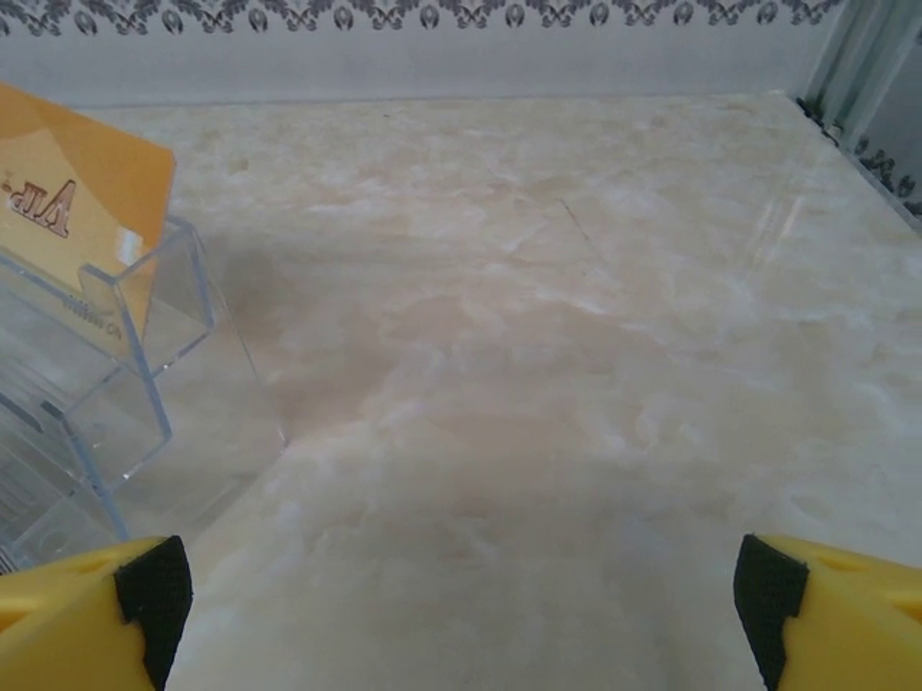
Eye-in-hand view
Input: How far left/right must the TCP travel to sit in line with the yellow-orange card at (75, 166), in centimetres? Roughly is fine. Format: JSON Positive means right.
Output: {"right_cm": -10}
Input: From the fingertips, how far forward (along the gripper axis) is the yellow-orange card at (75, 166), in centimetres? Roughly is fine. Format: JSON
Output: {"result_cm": 8}
